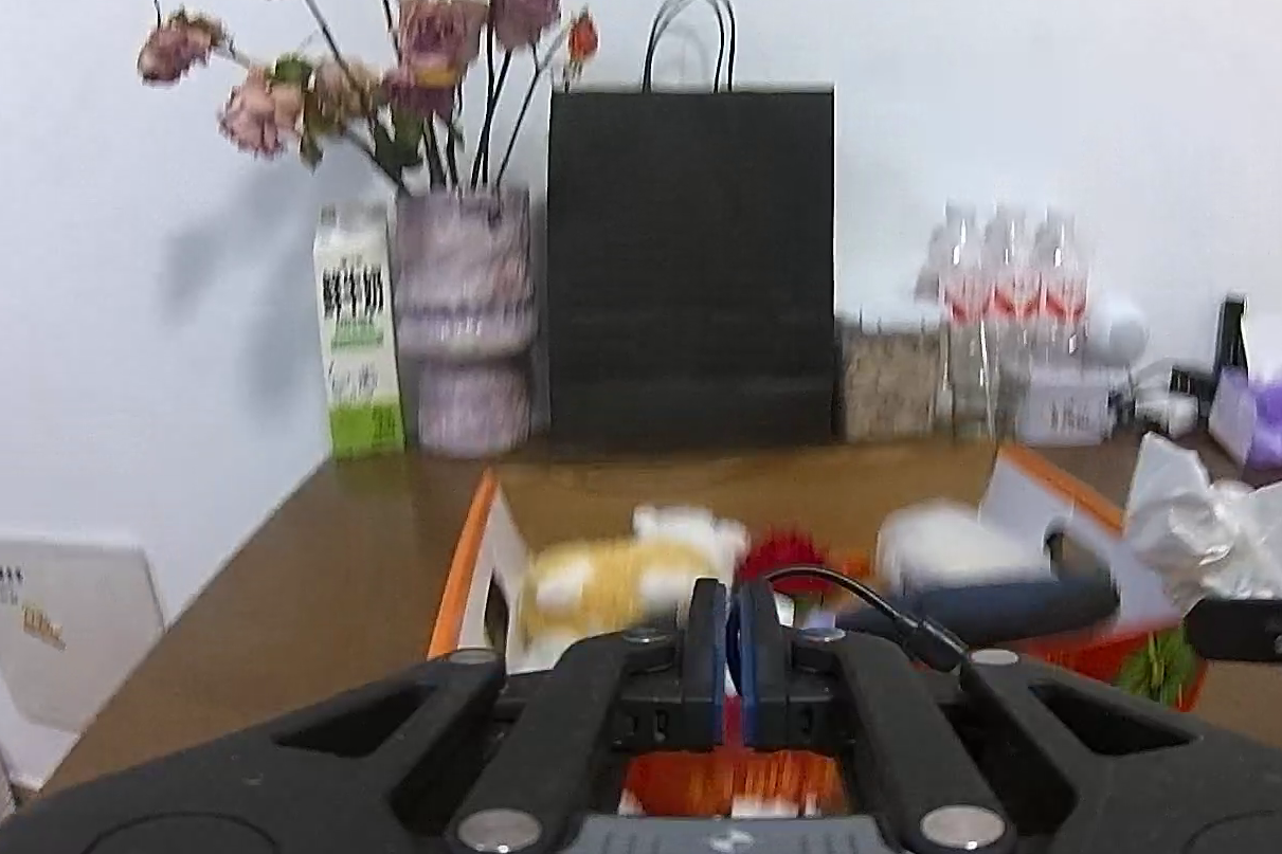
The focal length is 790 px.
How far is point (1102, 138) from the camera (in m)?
0.807
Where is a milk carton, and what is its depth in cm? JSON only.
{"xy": [355, 276], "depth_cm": 66.3}
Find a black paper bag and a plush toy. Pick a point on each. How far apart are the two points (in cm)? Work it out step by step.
Black paper bag: pixel (689, 210), depth: about 67.6 cm
Plush toy: pixel (583, 586), depth: about 36.8 cm
Difference across the image: about 25.9 cm
Depth difference = 67.6 - 36.8 = 30.8 cm
Distance = sqrt(difference across the image^2 + depth difference^2) = sqrt(25.9^2 + 30.8^2) = 40.2 cm
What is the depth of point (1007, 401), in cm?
74.2
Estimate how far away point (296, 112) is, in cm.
52.8
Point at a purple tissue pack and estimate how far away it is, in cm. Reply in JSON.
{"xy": [1271, 424], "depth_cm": 64.5}
